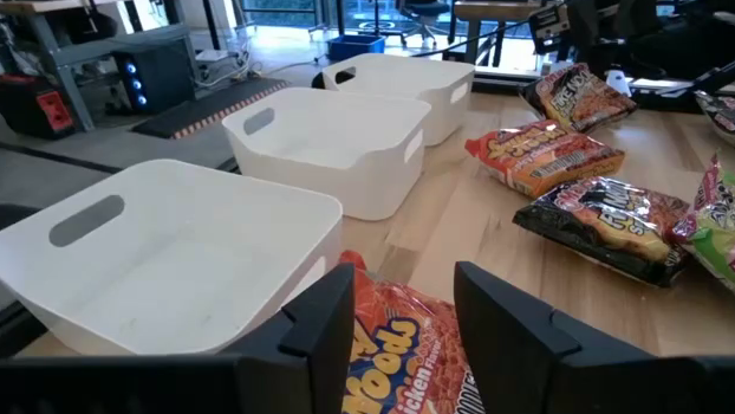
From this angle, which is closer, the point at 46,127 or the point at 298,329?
the point at 298,329

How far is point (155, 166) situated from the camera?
1.043 ft

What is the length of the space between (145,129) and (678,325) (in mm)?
3371

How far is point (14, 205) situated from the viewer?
81.62 inches

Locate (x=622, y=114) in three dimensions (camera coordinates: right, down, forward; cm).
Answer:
(36.1, -13.2, 53.9)

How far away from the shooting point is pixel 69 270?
0.276 m

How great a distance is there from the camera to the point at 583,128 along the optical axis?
516mm

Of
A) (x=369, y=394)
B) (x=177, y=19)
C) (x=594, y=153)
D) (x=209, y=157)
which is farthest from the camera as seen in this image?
(x=177, y=19)

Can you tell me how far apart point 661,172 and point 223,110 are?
3.257m

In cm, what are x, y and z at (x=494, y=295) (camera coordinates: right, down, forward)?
(2.7, 1.9, 8.2)

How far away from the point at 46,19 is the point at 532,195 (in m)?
3.569

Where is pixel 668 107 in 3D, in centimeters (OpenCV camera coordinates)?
(48.0, -16.0, 60.6)

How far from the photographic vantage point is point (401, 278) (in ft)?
1.031

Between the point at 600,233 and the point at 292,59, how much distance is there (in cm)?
459.5

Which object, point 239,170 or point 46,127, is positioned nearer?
point 239,170

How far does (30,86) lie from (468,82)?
11.083ft

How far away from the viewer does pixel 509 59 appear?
315.6cm

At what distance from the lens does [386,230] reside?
371 mm

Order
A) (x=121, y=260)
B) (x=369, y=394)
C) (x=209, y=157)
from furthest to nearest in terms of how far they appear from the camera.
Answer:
(x=209, y=157), (x=121, y=260), (x=369, y=394)

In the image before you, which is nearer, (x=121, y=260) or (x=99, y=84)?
(x=121, y=260)

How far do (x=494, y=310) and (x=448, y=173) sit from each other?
0.395 metres

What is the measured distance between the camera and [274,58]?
447.5 centimetres

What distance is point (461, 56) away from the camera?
2.353 metres
